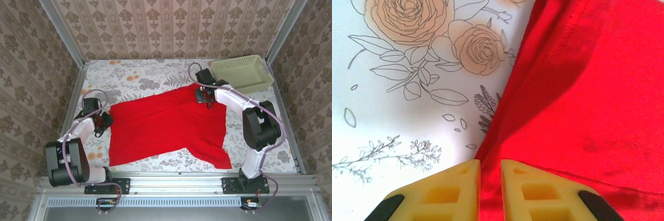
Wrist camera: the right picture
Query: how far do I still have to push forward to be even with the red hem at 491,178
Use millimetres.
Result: 14
